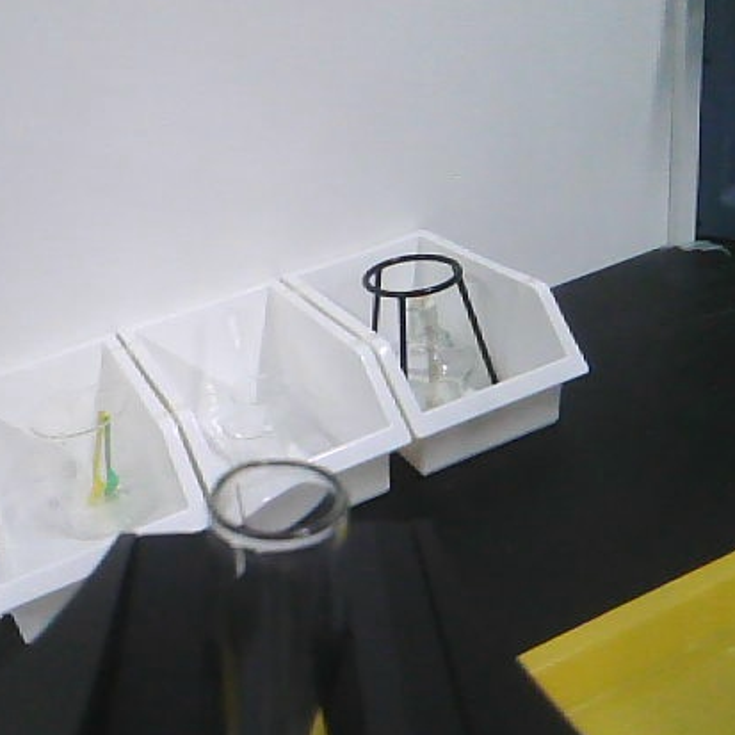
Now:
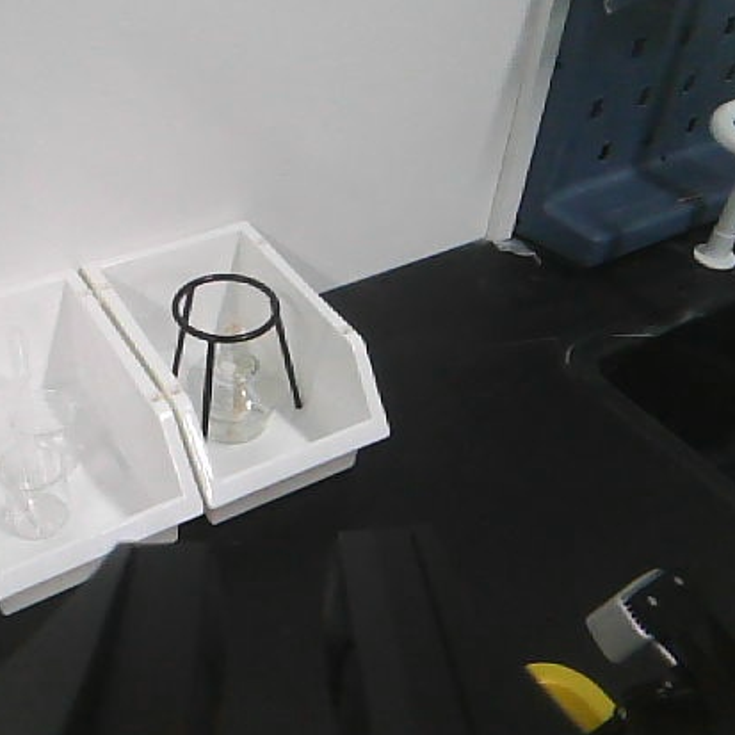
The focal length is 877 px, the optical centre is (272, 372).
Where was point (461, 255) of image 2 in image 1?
[645, 259]
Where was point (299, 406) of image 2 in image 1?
[496, 380]
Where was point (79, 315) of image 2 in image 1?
[283, 307]
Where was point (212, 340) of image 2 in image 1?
[403, 297]
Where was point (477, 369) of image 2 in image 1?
[677, 338]
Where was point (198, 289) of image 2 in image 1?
[386, 269]
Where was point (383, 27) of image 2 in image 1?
[527, 40]
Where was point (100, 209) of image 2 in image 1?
[294, 221]
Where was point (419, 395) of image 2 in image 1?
[618, 364]
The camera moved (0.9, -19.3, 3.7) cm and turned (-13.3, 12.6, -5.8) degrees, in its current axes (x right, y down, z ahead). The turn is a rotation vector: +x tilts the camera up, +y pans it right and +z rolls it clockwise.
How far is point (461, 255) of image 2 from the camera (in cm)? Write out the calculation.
Same point in image 1: (645, 259)
Lens distortion: small
Corrected for the turn = (645, 259) rotated by (13.3, -12.6, 5.8) degrees = (466, 86)
Disparity in y = 86 − 255 = -169 px
Pixels from centre = 86 − 372 = -286 px
Depth = (focal length × move down − pixels from centre × move ahead) / disparity = (877 × (-19.3) − (-286) × 3.7) / (-169) = (-16926.1 − (-1058.2)) / (-169) = -15867.9 / (-169) = 93.9 cm
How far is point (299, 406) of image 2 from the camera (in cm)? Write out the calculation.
Same point in image 1: (496, 380)
Lens distortion: small
Corrected for the turn = (496, 380) rotated by (13.3, -12.6, 5.8) degrees = (309, 189)
Disparity in y = 189 − 406 = -217 px
Pixels from centre = 189 − 372 = -183 px
Depth = (focal length × move down − pixels from centre × move ahead) / disparity = (877 × (-19.3) − (-183) × 3.7) / (-217) = (-16926.1 − (-677.1)) / (-217) = -16249 / (-217) = 74.9 cm
